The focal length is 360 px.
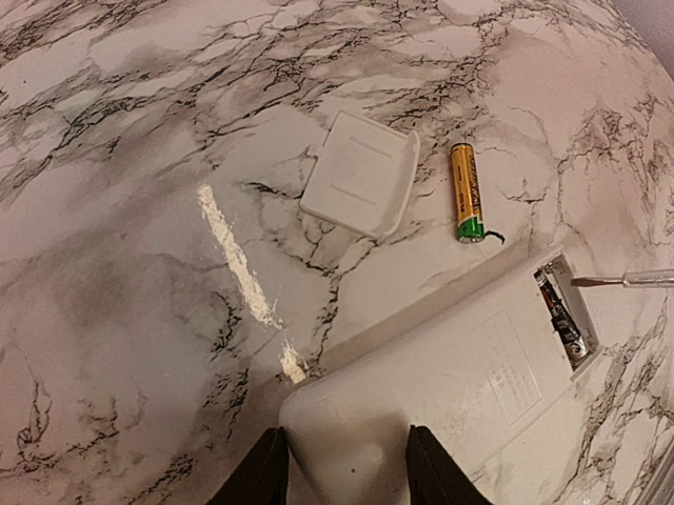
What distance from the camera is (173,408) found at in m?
0.098

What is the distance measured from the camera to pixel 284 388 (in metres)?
0.108

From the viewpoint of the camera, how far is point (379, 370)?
0.327 feet

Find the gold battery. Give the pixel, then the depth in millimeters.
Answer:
[467, 192], 135 millimeters

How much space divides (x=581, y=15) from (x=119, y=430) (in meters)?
0.479

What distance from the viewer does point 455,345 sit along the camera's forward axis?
0.107 metres

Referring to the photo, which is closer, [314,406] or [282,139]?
[314,406]

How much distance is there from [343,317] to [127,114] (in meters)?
0.117

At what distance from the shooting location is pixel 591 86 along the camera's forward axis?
0.678 feet

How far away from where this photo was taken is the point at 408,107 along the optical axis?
14.9 centimetres

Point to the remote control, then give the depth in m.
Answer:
[463, 384], 0.103 m

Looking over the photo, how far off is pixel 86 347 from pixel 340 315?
0.088 meters

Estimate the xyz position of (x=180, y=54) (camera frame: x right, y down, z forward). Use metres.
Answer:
(-0.073, -0.092, 0.130)

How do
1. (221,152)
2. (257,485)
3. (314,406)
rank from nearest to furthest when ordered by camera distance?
(257,485)
(314,406)
(221,152)

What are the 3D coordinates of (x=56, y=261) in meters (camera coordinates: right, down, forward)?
(-0.102, 0.000, 0.098)

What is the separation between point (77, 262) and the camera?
10.0 centimetres

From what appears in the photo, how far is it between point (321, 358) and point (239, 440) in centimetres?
3.9

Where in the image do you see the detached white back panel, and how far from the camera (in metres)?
(360, 187), 0.131 metres

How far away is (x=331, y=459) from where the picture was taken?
8.9 cm

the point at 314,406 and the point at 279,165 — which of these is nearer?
the point at 314,406
